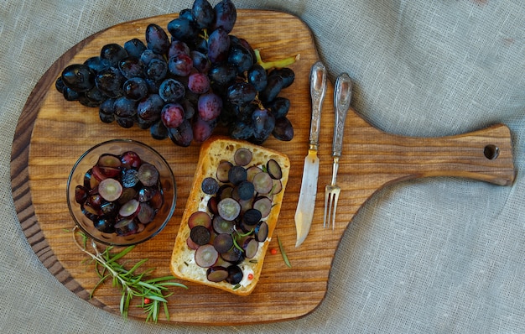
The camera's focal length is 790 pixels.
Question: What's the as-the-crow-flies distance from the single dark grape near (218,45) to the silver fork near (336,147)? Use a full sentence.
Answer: The distance of the single dark grape near (218,45) from the silver fork near (336,147) is about 0.157 meters.

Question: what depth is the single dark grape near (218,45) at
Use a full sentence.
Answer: The picture puts the single dark grape near (218,45) at a depth of 0.668 meters.

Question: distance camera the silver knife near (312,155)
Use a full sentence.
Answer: The estimated depth of the silver knife near (312,155) from the camera is 0.742 meters.

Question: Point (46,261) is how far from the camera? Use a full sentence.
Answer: From the lens, point (46,261) is about 0.738 meters away.

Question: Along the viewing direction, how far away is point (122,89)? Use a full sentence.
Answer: The estimated depth of point (122,89) from the camera is 0.672 meters.

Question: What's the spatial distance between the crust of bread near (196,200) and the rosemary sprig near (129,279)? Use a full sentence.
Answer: The 3D distance between the crust of bread near (196,200) and the rosemary sprig near (129,279) comes to 0.096 meters.

